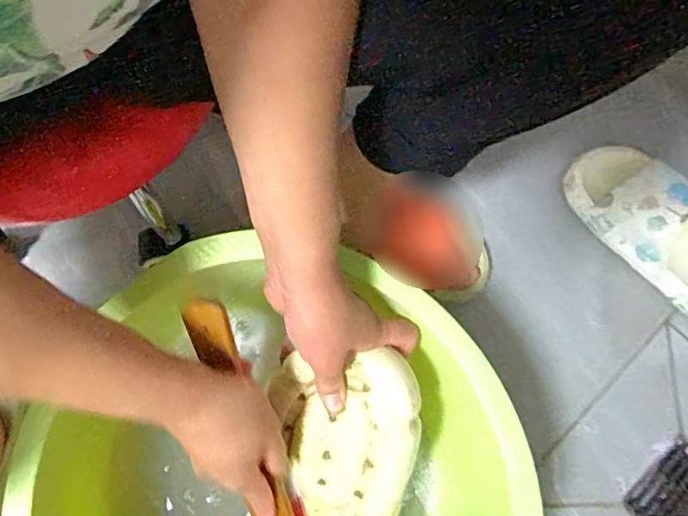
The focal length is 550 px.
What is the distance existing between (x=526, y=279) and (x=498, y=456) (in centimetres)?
27.8

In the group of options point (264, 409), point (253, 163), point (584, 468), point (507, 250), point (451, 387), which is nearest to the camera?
point (253, 163)

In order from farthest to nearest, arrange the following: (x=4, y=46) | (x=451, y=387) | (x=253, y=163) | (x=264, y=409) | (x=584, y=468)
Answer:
(x=584, y=468) > (x=451, y=387) > (x=264, y=409) > (x=253, y=163) > (x=4, y=46)

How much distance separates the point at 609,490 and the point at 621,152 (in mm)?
357

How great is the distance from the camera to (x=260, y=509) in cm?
44.2

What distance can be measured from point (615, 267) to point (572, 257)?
4.4cm

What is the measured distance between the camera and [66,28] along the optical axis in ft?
0.655

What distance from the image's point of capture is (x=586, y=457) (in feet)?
2.008

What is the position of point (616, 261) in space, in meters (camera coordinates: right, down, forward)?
(0.298, 0.000, 0.665)

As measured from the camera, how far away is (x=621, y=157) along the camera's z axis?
65.5 cm

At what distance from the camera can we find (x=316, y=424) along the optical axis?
0.449 metres

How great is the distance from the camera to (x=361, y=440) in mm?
441

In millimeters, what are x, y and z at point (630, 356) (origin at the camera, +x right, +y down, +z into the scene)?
(301, 102, 650)

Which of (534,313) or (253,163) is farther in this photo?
(534,313)

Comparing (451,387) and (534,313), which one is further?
(534,313)

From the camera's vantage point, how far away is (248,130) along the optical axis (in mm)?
317

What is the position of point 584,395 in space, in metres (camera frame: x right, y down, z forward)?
(0.247, 0.141, 0.635)

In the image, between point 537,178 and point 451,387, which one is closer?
point 451,387

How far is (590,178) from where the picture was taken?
658 millimetres

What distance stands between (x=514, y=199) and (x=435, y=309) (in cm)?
27.8

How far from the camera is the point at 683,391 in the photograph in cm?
64.9

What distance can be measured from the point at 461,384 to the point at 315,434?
4.79 inches
